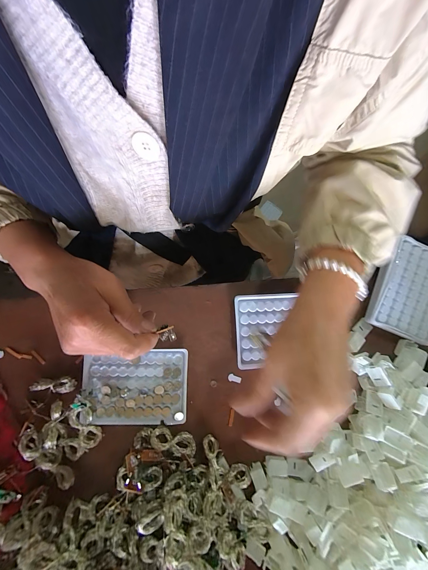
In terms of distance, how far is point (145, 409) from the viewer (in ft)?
0.961

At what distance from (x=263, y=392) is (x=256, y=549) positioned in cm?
23.5

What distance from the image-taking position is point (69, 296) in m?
0.205

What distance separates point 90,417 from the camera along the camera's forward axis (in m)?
0.281

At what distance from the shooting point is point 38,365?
296 mm

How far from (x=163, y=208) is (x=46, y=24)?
0.151 metres

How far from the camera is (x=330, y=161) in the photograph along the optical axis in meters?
0.265

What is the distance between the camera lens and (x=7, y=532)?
0.819 ft

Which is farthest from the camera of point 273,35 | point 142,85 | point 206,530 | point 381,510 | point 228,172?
point 381,510

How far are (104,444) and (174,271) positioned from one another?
0.269m

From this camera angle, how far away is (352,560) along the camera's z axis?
25.8 centimetres

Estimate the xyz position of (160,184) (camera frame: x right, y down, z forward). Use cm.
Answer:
(-5.6, -10.4, 24.0)

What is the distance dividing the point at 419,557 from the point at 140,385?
1.180 ft

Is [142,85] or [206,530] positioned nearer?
[142,85]

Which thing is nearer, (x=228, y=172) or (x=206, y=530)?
(x=228, y=172)

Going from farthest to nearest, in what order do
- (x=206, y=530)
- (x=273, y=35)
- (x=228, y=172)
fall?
(x=206, y=530) → (x=228, y=172) → (x=273, y=35)

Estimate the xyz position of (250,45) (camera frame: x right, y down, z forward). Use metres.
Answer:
(0.021, -0.142, 0.138)

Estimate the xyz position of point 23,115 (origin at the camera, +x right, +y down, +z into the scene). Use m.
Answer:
(-0.149, -0.134, 0.183)

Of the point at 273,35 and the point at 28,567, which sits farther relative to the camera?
the point at 28,567

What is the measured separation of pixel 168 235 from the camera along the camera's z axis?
35.7cm

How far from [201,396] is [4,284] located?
0.659m

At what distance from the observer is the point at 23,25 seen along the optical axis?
0.476ft

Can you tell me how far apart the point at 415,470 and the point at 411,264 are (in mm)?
253
